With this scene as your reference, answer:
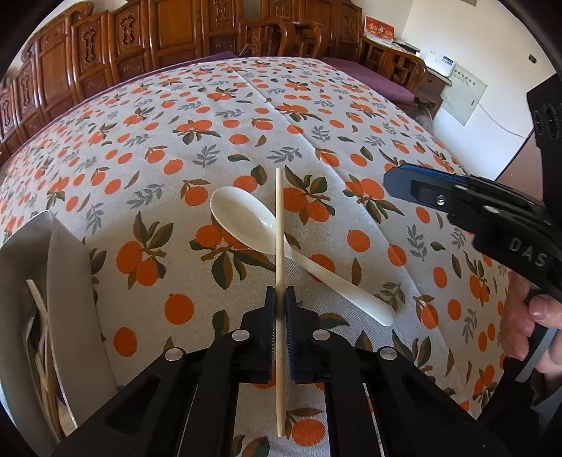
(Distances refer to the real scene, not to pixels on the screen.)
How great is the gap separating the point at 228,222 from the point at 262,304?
0.063 m

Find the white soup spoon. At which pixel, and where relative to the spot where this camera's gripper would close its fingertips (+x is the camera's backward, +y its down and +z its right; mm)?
(246, 221), offset (-25, -47, -25)

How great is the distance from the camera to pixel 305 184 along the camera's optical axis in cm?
19.2

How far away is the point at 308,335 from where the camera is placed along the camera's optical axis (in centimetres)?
7.7

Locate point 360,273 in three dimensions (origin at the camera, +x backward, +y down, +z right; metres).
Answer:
(-0.153, 0.025, 0.059)

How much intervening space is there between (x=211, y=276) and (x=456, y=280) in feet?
0.732

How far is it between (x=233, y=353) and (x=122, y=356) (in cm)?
10.4

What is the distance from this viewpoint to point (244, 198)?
15.6cm

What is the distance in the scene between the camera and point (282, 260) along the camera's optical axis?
137mm

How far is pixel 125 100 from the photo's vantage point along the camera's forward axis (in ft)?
0.903

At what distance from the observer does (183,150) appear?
0.654 ft

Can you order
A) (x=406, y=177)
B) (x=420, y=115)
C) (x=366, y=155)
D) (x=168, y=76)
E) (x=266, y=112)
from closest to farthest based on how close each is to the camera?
(x=406, y=177) < (x=366, y=155) < (x=266, y=112) < (x=168, y=76) < (x=420, y=115)

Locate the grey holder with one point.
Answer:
(63, 267)

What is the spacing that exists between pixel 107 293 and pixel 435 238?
0.298 meters

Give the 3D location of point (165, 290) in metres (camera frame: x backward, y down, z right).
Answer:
(-0.130, 0.035, -0.078)

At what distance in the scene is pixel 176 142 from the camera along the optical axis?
206mm

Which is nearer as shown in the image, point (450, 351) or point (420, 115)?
point (450, 351)

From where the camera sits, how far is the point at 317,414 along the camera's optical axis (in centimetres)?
10.0

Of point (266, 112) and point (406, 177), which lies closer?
point (406, 177)
